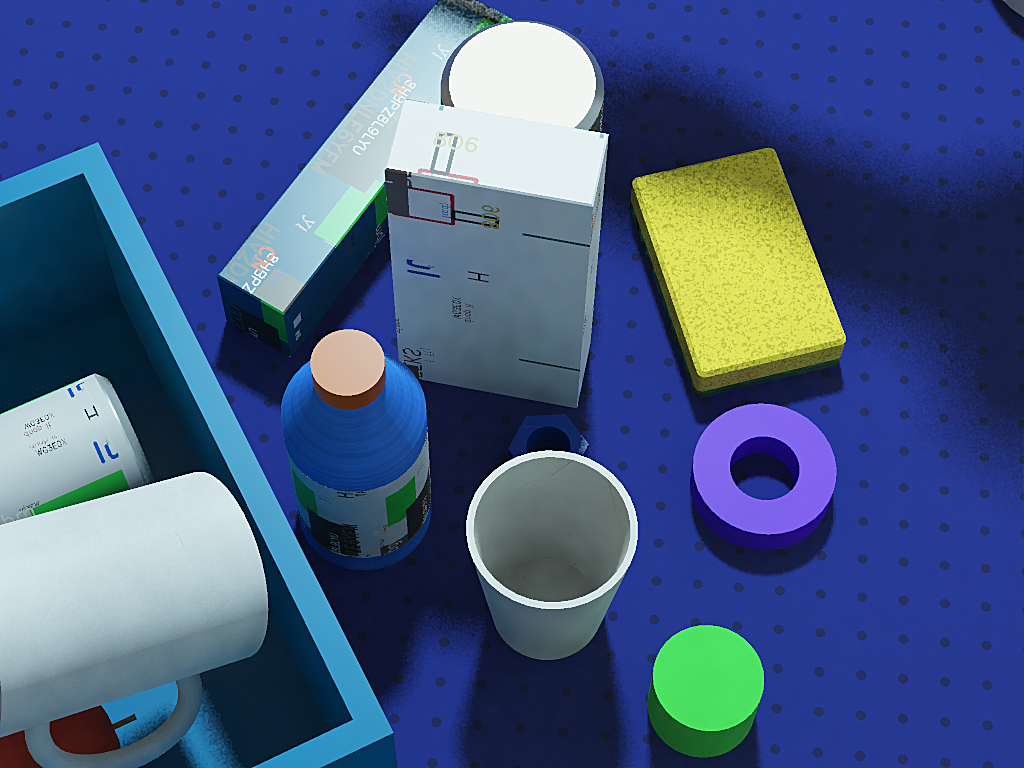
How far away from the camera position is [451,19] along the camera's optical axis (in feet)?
3.693

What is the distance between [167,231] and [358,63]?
13.4cm

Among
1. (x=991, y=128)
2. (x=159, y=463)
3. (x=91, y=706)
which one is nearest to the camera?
(x=91, y=706)

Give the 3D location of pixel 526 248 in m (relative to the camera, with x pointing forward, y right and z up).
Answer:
(0.956, 0.006, 0.056)

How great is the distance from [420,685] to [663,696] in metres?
0.113

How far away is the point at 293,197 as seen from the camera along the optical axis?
1079 millimetres

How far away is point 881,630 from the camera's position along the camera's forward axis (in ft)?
3.391

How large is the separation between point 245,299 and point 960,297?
344mm

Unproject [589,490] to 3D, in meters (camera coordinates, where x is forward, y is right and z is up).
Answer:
(0.983, 0.033, -0.046)

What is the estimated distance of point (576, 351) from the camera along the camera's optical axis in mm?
1029

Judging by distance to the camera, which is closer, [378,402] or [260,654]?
[378,402]

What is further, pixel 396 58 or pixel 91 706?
pixel 396 58

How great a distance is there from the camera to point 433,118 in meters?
0.933

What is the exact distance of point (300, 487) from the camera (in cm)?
99.0

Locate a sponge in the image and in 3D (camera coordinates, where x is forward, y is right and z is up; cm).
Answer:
(736, 272), at (108.7, 10.6, 5.3)

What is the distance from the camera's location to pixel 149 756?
93.1cm

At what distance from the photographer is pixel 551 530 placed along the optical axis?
3.350 feet

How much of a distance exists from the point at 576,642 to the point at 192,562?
198 millimetres
